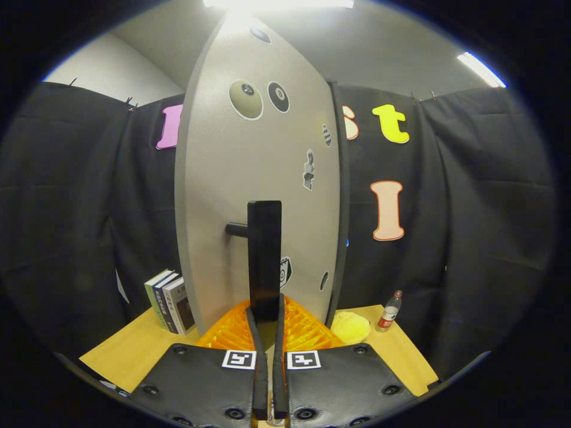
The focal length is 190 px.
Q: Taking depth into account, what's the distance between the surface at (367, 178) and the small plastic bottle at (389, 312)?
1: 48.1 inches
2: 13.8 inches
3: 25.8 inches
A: 3: 25.8 inches
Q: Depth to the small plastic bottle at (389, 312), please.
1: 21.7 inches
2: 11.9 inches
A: 1: 21.7 inches
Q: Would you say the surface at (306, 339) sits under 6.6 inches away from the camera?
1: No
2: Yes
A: 2: Yes
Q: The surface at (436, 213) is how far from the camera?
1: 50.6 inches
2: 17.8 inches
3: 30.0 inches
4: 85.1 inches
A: 3: 30.0 inches
